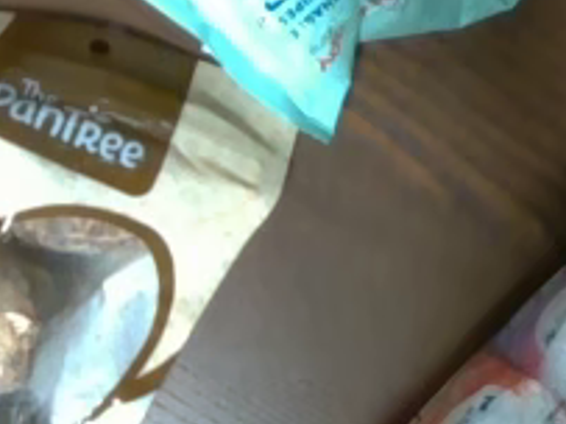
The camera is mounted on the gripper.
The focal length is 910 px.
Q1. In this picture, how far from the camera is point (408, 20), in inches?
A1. 13.2 inches

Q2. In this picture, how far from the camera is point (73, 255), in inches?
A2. 13.3 inches

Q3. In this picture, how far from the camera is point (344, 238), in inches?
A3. 14.4 inches

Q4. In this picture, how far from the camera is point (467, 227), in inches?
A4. 14.4 inches

